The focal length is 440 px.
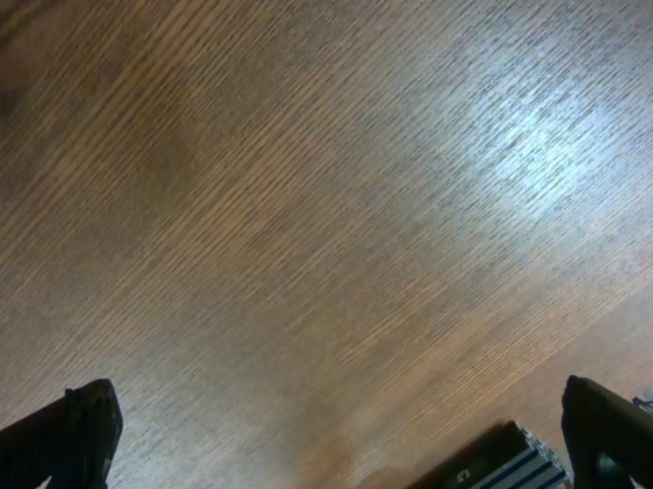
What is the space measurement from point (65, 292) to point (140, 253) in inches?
1.56

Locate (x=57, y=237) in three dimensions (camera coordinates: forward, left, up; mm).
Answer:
(184, 112, 3)

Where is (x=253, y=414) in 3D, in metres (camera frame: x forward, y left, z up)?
(0.255, 0.042, -0.098)

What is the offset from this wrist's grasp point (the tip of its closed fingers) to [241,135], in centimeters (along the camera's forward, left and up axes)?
(8.0, 3.4, 7.8)

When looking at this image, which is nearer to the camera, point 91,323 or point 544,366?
point 91,323

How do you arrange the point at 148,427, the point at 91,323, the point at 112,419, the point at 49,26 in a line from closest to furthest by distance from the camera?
the point at 112,419
the point at 49,26
the point at 91,323
the point at 148,427

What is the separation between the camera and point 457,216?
20.9 cm

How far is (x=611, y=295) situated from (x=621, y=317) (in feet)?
0.073

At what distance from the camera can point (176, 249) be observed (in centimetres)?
19.5

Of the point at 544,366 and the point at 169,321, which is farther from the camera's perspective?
the point at 544,366

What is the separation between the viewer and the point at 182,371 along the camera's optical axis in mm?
230

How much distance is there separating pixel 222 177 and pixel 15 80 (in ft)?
0.254

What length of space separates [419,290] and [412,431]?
114 millimetres

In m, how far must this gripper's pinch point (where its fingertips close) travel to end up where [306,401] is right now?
0.171

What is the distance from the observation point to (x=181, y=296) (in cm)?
20.7

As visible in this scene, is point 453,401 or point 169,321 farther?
point 453,401

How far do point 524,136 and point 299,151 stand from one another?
0.328 ft

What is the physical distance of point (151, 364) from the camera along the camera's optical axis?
225 mm

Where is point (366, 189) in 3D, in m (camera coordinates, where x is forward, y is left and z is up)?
(0.195, -0.018, 0.024)

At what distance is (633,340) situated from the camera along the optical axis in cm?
27.8

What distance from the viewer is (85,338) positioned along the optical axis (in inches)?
8.30

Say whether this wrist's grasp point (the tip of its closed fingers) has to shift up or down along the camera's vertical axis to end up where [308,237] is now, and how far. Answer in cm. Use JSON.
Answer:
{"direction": "up", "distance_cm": 3.8}

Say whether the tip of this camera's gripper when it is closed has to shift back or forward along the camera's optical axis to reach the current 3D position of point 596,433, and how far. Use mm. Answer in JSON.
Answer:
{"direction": "back", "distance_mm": 19}

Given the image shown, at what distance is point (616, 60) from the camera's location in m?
0.183

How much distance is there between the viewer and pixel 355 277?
0.218 meters

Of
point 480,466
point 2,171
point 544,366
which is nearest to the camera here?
point 2,171

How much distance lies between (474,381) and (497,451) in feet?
0.256
